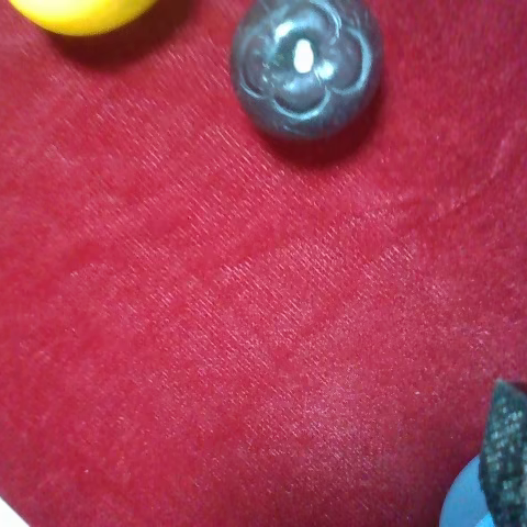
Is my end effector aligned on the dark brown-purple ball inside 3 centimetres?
no
